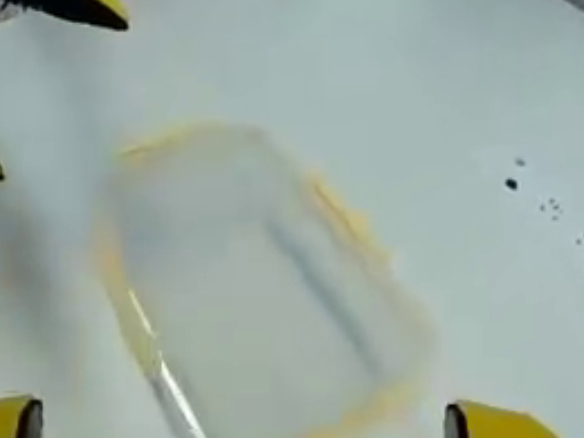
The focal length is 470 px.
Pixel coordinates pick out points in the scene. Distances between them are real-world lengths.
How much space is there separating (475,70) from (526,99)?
0.224 feet

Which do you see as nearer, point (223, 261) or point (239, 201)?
point (223, 261)

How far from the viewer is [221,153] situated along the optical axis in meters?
0.353

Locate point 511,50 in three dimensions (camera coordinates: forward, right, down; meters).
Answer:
(0.545, 0.292, -0.211)

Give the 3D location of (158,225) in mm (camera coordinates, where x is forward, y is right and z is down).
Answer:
(301, -87, 5)

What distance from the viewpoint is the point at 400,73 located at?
46.4 cm

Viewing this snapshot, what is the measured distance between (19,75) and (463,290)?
17.40 inches

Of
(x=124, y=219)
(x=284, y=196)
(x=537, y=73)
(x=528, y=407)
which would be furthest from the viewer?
(x=537, y=73)

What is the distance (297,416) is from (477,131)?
0.307 meters

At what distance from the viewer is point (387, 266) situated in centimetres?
30.1

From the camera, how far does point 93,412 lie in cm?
21.6

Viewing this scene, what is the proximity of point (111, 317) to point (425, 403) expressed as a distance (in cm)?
18.3

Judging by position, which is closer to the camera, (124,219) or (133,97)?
(124,219)

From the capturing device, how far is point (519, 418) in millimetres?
95

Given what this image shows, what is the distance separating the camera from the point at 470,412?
10.5cm

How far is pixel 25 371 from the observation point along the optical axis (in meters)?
0.222

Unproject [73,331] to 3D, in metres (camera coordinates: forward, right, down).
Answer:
(0.244, -0.122, 0.066)

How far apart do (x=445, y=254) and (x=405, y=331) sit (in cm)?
6.9

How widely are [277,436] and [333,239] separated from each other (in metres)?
0.135

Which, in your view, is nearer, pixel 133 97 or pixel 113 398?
pixel 113 398

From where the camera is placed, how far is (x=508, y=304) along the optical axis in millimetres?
291

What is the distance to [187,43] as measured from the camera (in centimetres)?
46.0

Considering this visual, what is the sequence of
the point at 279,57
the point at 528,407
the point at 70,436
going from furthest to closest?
the point at 279,57
the point at 528,407
the point at 70,436
